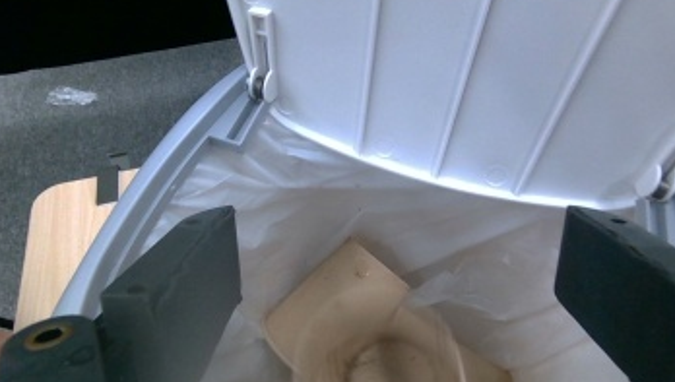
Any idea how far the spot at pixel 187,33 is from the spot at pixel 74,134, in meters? 0.5 meters or so.
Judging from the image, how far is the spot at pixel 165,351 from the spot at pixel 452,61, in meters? About 0.1 meters, straight-line.
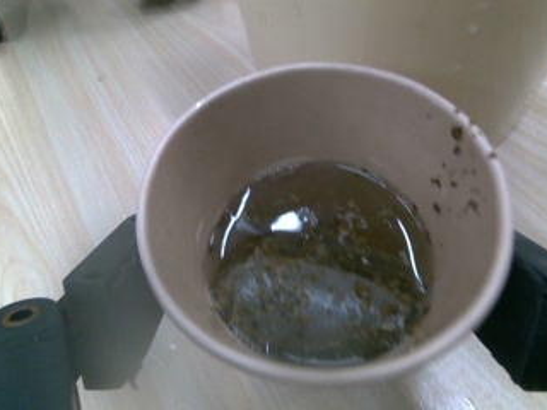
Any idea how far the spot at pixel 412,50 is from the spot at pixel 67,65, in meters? 0.2 meters or so.
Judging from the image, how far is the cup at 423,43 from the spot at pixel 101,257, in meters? About 0.1 meters, straight-line.
